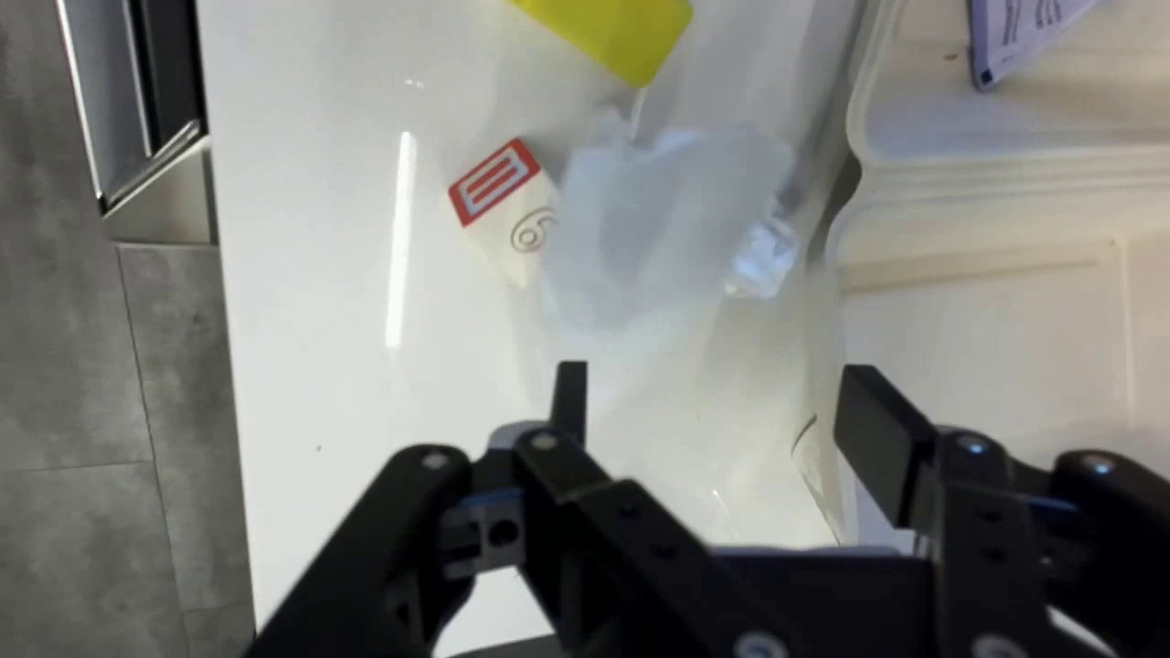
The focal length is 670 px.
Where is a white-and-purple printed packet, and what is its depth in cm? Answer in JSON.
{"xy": [1009, 37], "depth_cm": 25.6}
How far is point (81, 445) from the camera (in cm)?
107.3
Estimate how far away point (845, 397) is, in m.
0.164
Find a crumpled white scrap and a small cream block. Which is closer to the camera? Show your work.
Crumpled white scrap: at (766, 258), depth ≈ 27.8 cm
Small cream block: at (500, 206), depth ≈ 21.9 cm
Depths: 21.9 < 27.8
Closer: small cream block
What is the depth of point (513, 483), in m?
0.117
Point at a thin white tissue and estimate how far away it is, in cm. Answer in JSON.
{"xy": [639, 228], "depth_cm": 24.7}
